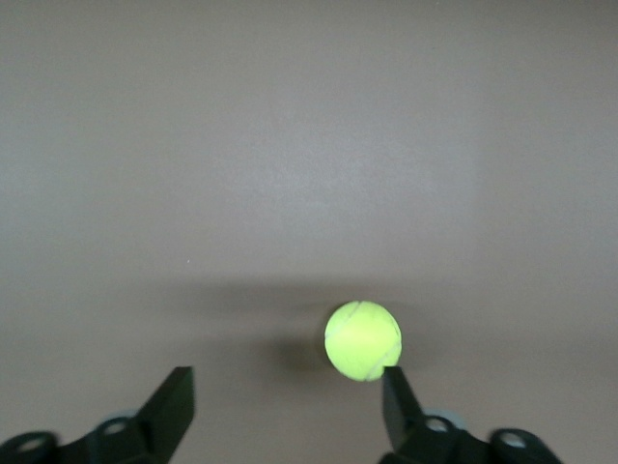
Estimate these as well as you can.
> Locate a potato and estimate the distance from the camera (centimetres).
I'd need a view that shows the potato, and this one doesn't.
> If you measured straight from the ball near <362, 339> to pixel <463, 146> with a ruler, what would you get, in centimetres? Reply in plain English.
Measured point to point, the ball near <362, 339> and pixel <463, 146> are 18.6 cm apart.
